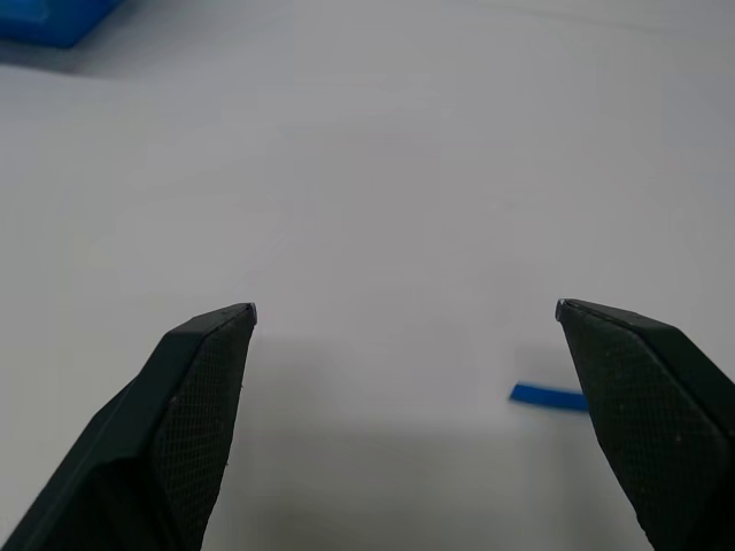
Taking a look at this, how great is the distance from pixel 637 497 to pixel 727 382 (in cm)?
2.4

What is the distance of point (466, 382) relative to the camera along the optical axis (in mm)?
120

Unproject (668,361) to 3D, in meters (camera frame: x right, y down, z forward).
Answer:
(0.047, 0.013, 0.068)

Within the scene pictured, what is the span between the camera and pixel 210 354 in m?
0.075

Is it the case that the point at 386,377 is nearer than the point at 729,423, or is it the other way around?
the point at 729,423

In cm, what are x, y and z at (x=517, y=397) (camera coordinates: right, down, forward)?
(4.1, 3.1, 11.8)

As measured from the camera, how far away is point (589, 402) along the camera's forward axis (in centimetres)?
9.1

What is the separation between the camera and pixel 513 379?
12.1 cm

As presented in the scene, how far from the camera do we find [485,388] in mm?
119

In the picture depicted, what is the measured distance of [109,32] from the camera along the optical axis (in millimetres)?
210

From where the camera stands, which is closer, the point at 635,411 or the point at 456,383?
the point at 635,411

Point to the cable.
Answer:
(550, 397)

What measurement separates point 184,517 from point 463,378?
0.077 meters

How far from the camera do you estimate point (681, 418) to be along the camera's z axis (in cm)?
6.4

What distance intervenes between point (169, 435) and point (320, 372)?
0.053 metres

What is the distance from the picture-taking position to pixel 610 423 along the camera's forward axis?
8.2cm

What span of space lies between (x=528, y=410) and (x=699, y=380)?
55mm
